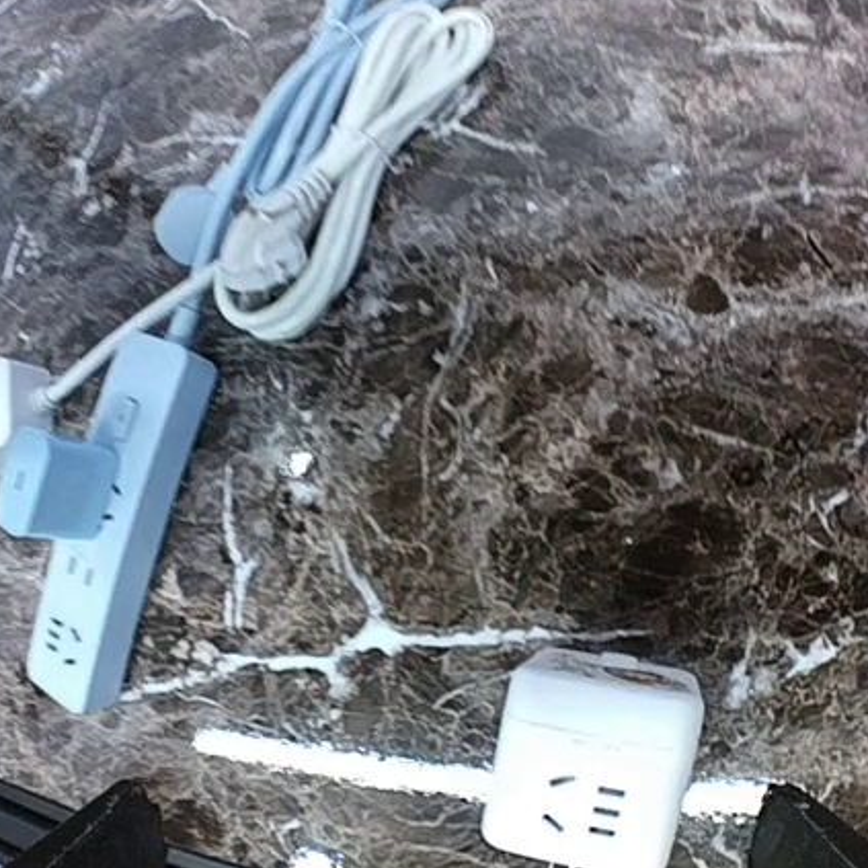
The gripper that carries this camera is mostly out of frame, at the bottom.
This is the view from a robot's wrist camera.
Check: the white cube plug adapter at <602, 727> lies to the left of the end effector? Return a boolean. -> false
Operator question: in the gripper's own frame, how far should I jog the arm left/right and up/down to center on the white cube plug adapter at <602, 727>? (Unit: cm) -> right 3.9 centimetres, down 5.4 centimetres
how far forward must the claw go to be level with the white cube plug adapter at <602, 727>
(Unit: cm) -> 7.4 centimetres
